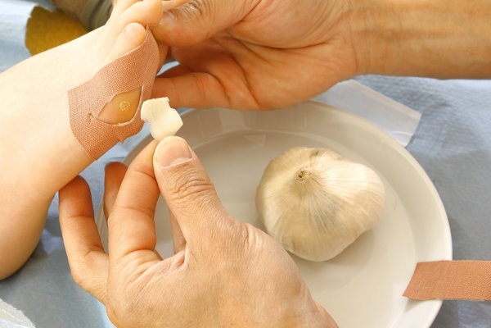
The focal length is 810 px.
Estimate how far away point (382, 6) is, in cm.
47.6
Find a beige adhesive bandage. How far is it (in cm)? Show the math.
Location: (104, 93)
Edges: (81, 144), (153, 38)
Apparent size = sqrt((153 - 81)**2 + (144 - 38)**2) = 128 px
Real size ~ 6.3 cm
Distance = focal length * real size / apparent size = 810 * 6.3 / 128 = 39.9 cm
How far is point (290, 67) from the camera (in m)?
0.46
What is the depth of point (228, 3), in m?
0.42
